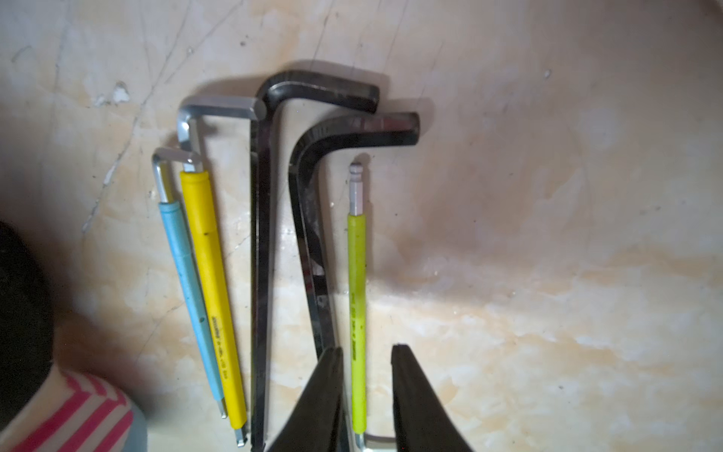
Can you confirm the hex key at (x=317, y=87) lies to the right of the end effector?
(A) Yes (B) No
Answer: (B)
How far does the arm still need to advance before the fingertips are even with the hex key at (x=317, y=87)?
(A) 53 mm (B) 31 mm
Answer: (B)
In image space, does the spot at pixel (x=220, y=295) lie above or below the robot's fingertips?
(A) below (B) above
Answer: (B)
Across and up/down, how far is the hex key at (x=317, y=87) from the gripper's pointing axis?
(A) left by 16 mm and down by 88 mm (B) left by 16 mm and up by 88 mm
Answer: (B)
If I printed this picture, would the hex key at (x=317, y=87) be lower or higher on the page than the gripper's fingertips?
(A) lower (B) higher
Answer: (B)
